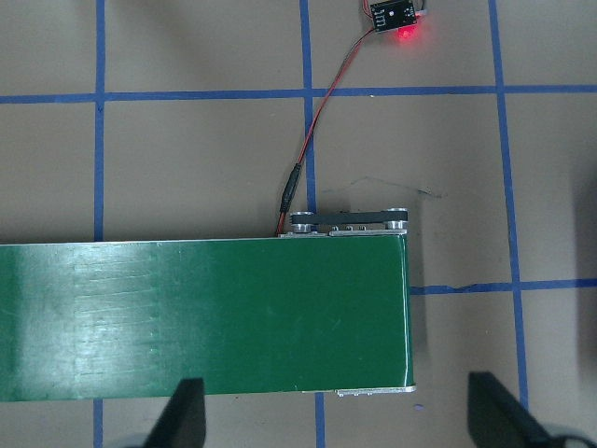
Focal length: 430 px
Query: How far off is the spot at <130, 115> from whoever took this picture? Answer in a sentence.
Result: The depth of the spot at <130, 115> is 49.6 cm.
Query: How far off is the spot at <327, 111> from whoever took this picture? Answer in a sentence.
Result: The depth of the spot at <327, 111> is 51.0 cm.
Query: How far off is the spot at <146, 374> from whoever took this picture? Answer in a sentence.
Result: The depth of the spot at <146, 374> is 41.3 cm.
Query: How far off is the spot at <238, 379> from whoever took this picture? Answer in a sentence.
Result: The depth of the spot at <238, 379> is 41.7 cm.
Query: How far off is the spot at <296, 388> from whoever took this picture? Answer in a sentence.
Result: The depth of the spot at <296, 388> is 41.8 cm.
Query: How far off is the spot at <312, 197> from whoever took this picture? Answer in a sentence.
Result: The depth of the spot at <312, 197> is 50.1 cm.
